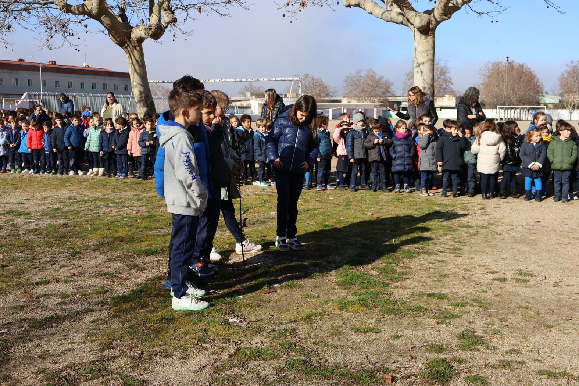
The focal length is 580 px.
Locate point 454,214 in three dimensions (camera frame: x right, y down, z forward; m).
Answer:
(3.03, 0.39, 10.66)

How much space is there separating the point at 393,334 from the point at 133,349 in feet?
6.81

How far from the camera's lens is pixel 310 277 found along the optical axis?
6.45 meters

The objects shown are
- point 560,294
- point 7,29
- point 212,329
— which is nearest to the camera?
point 212,329

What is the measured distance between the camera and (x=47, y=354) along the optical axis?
439 centimetres

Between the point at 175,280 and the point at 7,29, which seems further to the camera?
the point at 7,29

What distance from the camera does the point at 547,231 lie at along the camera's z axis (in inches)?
361

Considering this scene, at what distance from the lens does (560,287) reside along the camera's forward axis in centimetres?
612

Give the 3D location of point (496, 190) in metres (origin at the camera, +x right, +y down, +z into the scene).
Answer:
(4.63, -0.05, 12.94)

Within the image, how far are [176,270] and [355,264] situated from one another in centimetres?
246

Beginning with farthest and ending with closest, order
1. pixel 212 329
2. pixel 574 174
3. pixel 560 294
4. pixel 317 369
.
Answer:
pixel 574 174, pixel 560 294, pixel 212 329, pixel 317 369

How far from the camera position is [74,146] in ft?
56.1

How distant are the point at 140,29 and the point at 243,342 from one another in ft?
61.5

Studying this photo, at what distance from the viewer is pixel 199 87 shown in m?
6.10

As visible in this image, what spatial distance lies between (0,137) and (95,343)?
52.0 feet

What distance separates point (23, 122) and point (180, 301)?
1506 cm

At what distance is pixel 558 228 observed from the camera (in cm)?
946

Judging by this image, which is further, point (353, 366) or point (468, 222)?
point (468, 222)

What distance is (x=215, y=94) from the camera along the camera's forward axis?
22.1ft

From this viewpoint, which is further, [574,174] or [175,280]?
[574,174]

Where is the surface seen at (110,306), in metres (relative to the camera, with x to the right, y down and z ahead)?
(-1.69, 1.07, 5.48)

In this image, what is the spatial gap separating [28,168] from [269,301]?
1532cm

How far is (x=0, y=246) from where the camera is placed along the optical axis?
7864mm
